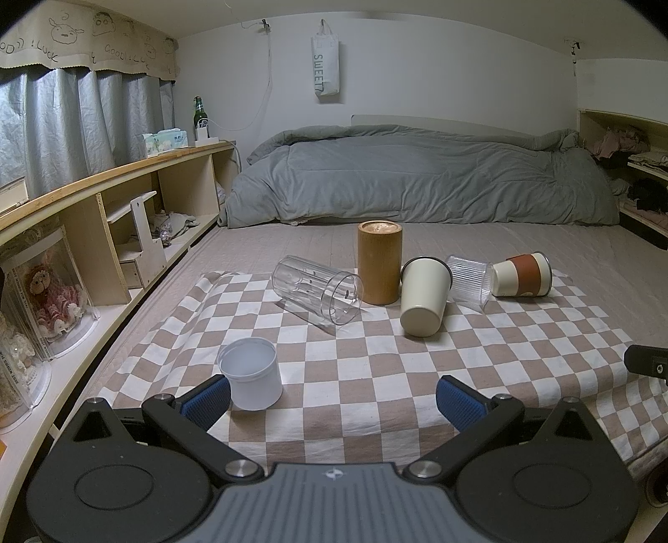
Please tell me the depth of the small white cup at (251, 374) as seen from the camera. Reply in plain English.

The small white cup at (251, 374) sits 291 mm from the camera.

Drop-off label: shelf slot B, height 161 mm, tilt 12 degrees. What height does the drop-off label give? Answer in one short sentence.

The label gives a height of 161 mm.

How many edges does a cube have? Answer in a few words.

Twelve edges

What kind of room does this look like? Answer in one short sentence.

It looks like a bedroom.

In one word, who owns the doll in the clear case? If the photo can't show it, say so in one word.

Unknown

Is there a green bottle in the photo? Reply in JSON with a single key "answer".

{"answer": "yes"}

